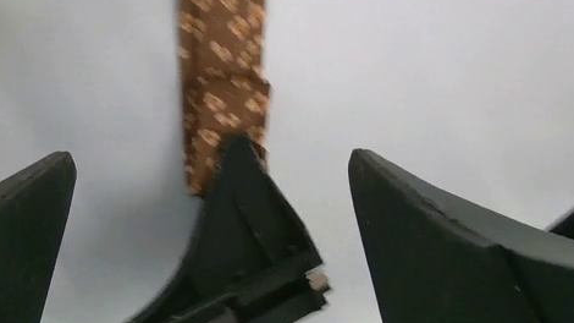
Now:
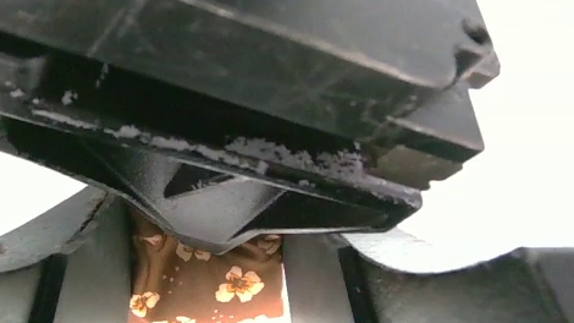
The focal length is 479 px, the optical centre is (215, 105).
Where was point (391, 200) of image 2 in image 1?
moved
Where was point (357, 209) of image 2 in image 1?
on the gripper
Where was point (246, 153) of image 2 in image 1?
moved
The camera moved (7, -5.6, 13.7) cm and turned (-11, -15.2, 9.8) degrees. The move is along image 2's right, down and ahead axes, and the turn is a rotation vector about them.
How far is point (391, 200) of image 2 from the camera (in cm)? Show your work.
Match in image 1: it moved, so can't triangulate
Depth ~ 6.5 cm
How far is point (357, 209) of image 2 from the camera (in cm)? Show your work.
Match in image 1: it moves with the camera, so can't triangulate
Depth ~ 6.9 cm
